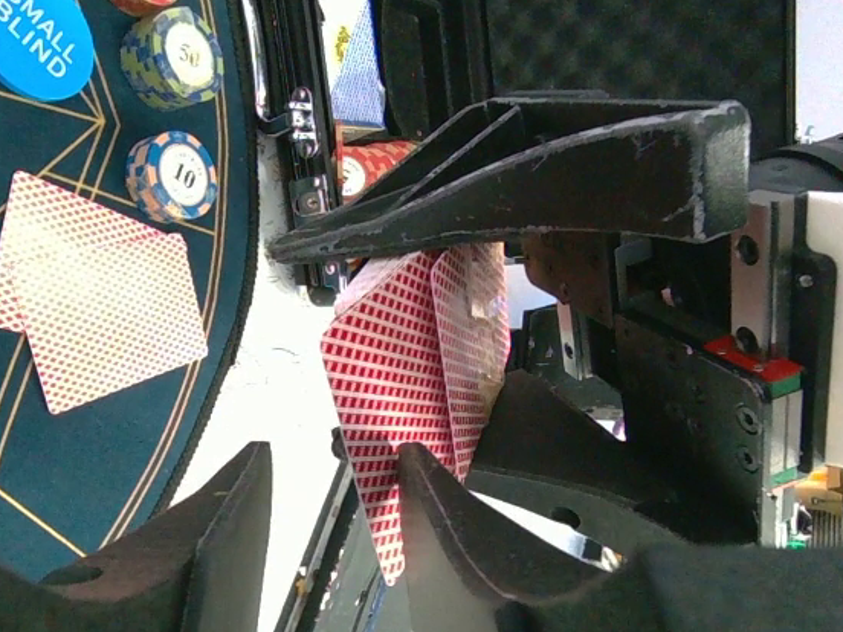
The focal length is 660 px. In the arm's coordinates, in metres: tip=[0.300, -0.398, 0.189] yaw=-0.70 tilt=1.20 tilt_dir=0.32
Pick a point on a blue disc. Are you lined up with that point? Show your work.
Blue disc: at (26, 25)
Spot straight below the gripper: (337, 446)
Gap right in the picture: about 0.005 m, ignoring height (the point only appears left of the landing spot because of the viewpoint)
Gap up in the picture: about 0.155 m
Picture right, in the arm's axes = (cos(yaw), sin(yaw)) = (cos(-0.70), sin(-0.70)) = (0.765, -0.644)
Picture up, in the arm's axes = (-sin(yaw), cos(yaw)) = (0.644, 0.765)
Move = gap right * picture right + gap up * picture up = 0.005 * (0.765, -0.644) + 0.155 * (0.644, 0.765) = (0.104, 0.115) m
Target = tip + move = (0.300, -0.398) + (0.104, 0.115) = (0.404, -0.283) m
Length of the move = sqrt(0.104^2 + 0.115^2) = 0.155 m
Lined up (within 0.02 m)? 0.155 >= 0.02, so no
